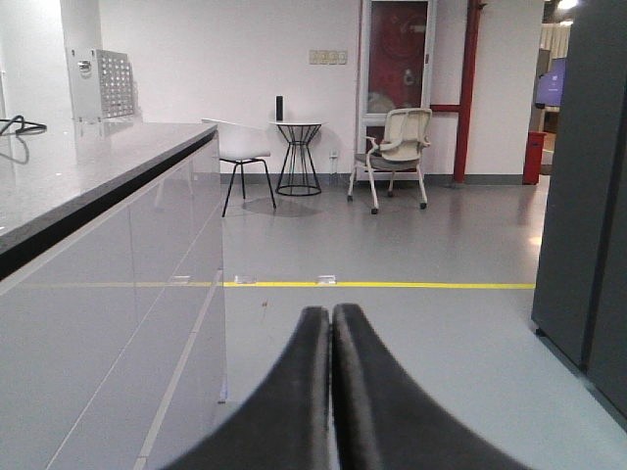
If you measured straight from the point at (x=242, y=337) to the point at (x=190, y=182) with a ruler, what would you get in centimeters? Answer: around 123.7 centimeters
Where along the depth axis is the point at (x=110, y=202), counting from the camera in centimeters? Answer: around 64.7 centimeters
farther from camera: the point at (x=127, y=326) or the point at (x=392, y=258)? Answer: the point at (x=392, y=258)
